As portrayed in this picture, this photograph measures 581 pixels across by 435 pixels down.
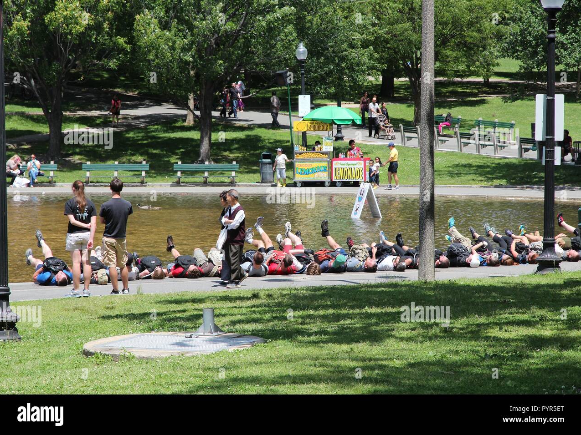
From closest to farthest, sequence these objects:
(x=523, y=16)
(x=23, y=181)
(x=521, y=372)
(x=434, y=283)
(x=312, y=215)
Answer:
(x=521, y=372)
(x=434, y=283)
(x=312, y=215)
(x=23, y=181)
(x=523, y=16)

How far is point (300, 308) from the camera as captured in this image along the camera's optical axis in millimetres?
9711

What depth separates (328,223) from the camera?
19.8 metres

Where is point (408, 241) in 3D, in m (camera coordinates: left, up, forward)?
(-2.75, -0.55, 17.11)

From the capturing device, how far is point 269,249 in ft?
46.9

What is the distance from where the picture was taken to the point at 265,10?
105 feet

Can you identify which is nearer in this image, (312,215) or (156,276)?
(156,276)

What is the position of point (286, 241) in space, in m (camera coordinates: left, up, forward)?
(0.07, -0.48, 14.59)

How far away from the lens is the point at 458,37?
48.2 m

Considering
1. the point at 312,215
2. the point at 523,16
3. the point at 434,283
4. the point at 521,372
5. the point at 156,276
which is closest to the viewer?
the point at 521,372

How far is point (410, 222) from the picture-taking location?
65.8ft

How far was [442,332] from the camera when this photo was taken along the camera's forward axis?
780 cm

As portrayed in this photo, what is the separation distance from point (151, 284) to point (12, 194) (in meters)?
16.2

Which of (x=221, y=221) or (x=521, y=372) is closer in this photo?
(x=521, y=372)

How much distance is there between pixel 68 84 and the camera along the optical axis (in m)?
52.2

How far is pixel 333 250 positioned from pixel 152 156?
22855mm

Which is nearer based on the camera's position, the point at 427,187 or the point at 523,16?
the point at 427,187

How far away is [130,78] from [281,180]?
29.4 m

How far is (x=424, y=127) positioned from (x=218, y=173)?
21595 mm

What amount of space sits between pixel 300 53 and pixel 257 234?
12423 mm

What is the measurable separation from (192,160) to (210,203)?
1052 centimetres

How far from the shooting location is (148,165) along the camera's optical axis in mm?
31252

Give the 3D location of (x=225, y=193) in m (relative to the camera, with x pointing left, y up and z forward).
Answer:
(1.11, 0.41, 12.52)
